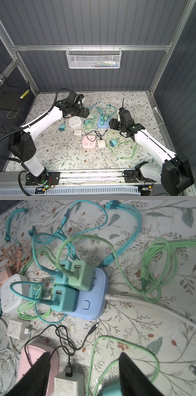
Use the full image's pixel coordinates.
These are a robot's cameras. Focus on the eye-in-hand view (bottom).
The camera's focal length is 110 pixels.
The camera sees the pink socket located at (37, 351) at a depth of 234 mm.
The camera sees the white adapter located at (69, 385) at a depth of 199 mm.
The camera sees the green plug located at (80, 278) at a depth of 169 mm.
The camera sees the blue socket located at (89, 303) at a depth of 207 mm.
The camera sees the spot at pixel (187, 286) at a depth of 190 mm.
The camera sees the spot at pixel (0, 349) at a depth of 320 mm.
